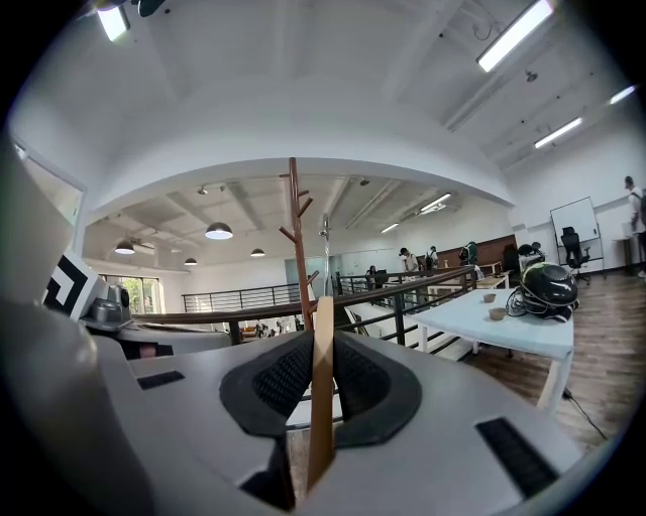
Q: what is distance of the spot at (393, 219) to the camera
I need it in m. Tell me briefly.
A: The depth is 6.06 meters.
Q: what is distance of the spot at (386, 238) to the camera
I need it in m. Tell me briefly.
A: The depth is 6.38 meters.
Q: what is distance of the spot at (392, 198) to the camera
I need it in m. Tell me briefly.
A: The depth is 4.80 meters.
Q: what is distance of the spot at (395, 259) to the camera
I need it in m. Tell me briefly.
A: The depth is 6.21 meters.
